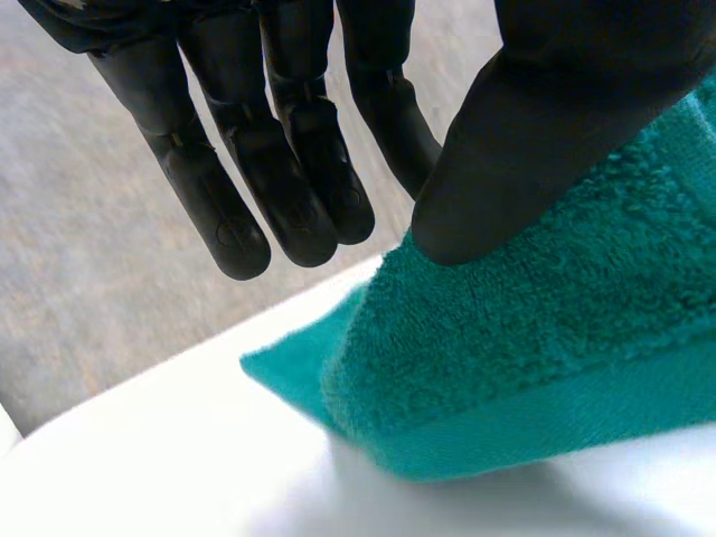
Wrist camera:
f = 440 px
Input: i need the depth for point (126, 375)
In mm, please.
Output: Close to 565mm.
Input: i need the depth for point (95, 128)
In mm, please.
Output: Close to 537mm.
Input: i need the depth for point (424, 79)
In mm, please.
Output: Close to 693mm.
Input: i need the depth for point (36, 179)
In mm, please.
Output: Close to 520mm.
